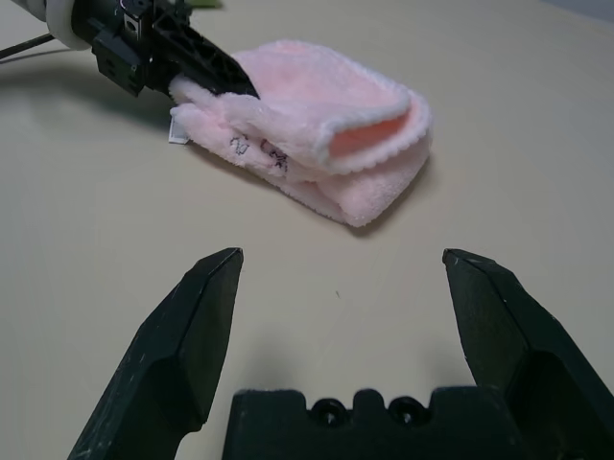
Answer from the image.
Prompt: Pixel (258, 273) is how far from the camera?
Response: About 7.4 inches.

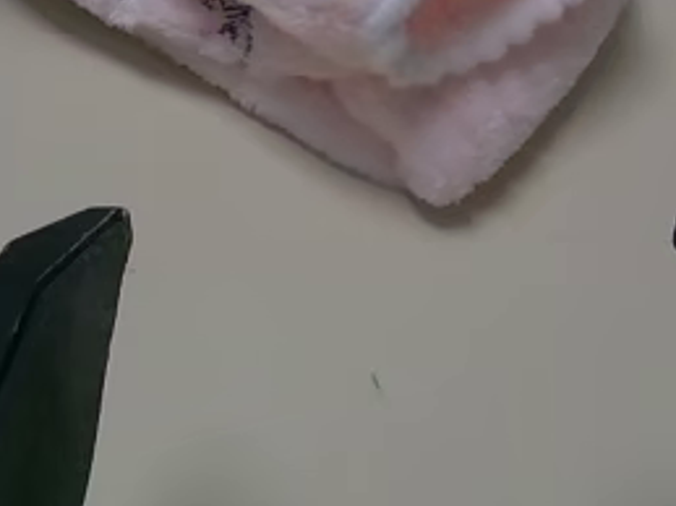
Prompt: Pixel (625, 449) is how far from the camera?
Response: About 7.4 inches.

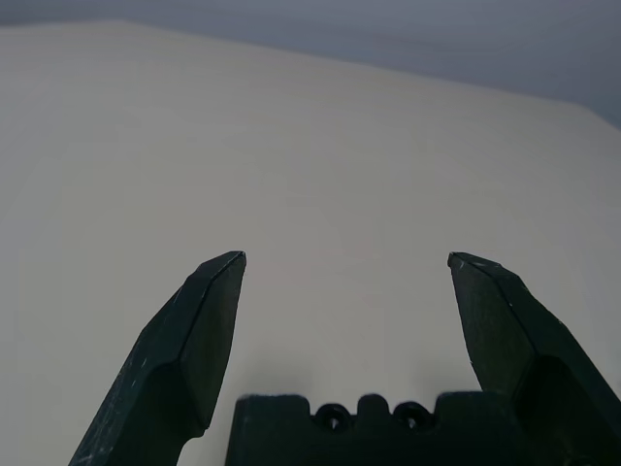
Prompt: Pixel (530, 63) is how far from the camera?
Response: About 28.6 inches.

